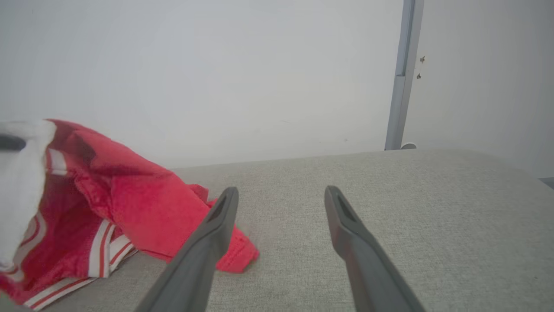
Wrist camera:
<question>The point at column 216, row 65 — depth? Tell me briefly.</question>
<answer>About 18.7 in from the camera.</answer>
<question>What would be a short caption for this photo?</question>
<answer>Gripper near crumpled red fabric</answer>
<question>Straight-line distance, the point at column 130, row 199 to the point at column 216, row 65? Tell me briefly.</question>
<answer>Approximately 14.3 in.</answer>
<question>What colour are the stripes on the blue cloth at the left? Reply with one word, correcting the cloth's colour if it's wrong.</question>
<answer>Red</answer>
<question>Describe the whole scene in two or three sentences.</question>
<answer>A gripper with two dark grey fingers points out over a speckled grey surface. Crumpled red fabric with white stripes lies on the left, next to some white material. Behind the surface is a plain pale wall with a grey vertical strip towards the right.</answer>
